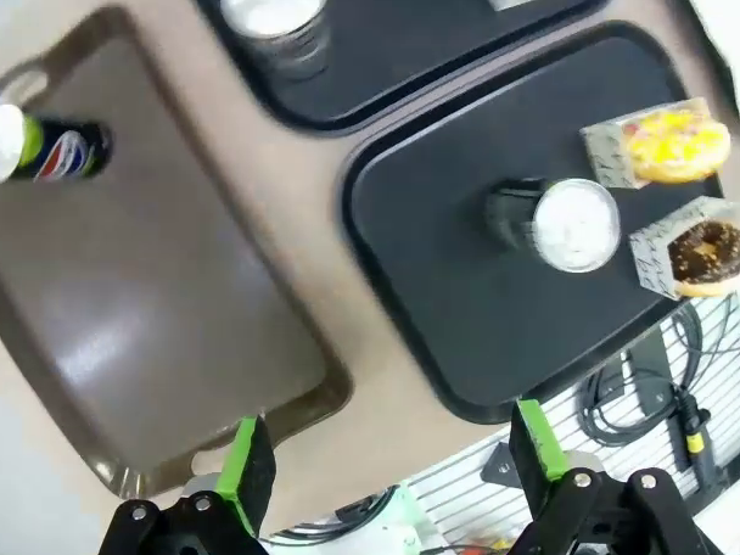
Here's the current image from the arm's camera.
depth from camera for the brown tray @ [143, 292]
Tell me briefly.
=> Roughly 333 millimetres.
Could you estimate how far the surface at [83, 213] is from the camera? Tell me briefly.
=> Roughly 316 millimetres.
What's the z-distance of the surface at [469, 237] from the camera? Tell me briefly.
=> I'd say 339 millimetres.
How far is the brown tray @ [143, 292] from the surface at [407, 68]? Tell me briefly.
=> That's roughly 276 millimetres.
